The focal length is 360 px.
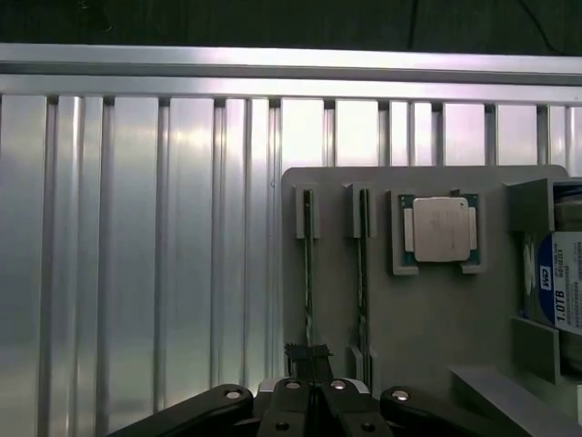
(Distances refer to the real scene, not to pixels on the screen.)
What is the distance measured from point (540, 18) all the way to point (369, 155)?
52.65 inches

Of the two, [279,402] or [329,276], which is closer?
[279,402]

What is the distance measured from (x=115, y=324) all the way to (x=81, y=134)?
5.47 inches

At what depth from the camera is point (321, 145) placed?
0.260 m

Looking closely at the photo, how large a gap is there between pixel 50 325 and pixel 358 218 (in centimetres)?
22.8

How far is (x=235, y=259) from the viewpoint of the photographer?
0.844ft

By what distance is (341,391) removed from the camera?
106 mm

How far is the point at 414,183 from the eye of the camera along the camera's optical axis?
25.3 centimetres

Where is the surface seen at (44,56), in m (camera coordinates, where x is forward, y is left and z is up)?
(0.254, 0.177, 0.119)

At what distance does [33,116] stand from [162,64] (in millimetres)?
100

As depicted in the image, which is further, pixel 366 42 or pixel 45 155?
pixel 366 42

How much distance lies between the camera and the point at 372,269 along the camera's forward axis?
0.814 ft

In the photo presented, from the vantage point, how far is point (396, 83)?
0.865 feet

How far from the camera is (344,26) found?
3.698 ft

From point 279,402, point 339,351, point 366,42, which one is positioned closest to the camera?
point 279,402

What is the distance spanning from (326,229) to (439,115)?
124 mm

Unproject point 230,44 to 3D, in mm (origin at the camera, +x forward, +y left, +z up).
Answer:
(1107, 186, 555)

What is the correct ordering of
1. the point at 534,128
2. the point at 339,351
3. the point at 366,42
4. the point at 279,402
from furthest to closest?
the point at 366,42, the point at 534,128, the point at 339,351, the point at 279,402

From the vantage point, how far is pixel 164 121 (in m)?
0.260

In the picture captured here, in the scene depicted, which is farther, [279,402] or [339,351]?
[339,351]

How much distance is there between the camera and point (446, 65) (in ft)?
0.865

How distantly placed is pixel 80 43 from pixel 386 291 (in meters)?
1.251

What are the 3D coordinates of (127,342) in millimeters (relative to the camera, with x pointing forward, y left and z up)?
(253, 116, -85)
